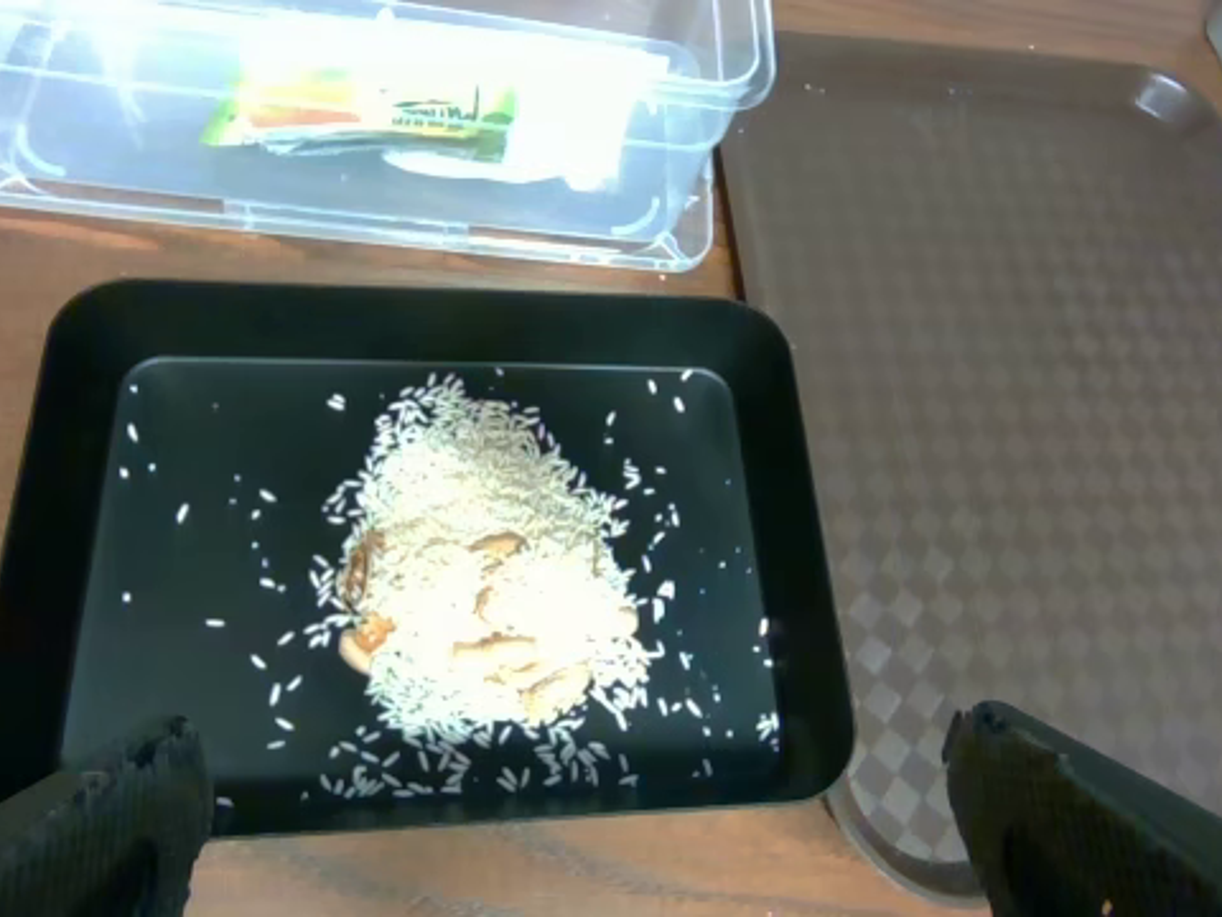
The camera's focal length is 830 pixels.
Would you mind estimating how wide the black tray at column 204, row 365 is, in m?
0.188
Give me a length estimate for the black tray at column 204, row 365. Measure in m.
0.271
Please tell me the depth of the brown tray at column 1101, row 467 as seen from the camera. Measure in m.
0.370
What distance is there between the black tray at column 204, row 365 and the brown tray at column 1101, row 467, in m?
0.389
